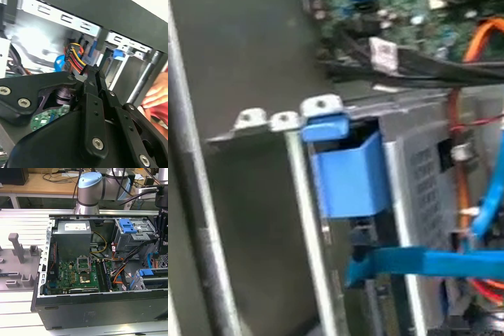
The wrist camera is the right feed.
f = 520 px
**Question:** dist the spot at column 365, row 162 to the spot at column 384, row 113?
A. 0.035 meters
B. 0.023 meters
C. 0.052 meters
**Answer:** B. 0.023 meters

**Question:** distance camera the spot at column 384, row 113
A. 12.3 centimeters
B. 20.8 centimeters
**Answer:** B. 20.8 centimeters

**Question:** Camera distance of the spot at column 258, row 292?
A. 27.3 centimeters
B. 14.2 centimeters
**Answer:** A. 27.3 centimeters

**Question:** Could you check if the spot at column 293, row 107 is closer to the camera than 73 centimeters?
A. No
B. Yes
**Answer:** B. Yes

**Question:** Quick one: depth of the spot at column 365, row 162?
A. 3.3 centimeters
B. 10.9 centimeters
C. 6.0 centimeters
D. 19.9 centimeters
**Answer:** D. 19.9 centimeters

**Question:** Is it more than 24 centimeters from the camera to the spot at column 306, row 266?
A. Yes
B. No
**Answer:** A. Yes

